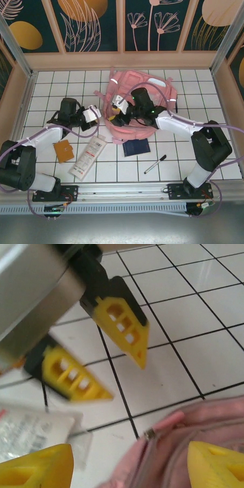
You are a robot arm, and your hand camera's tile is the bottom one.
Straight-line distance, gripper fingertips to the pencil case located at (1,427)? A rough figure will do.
The pencil case located at (1,427) is 22 centimetres away.
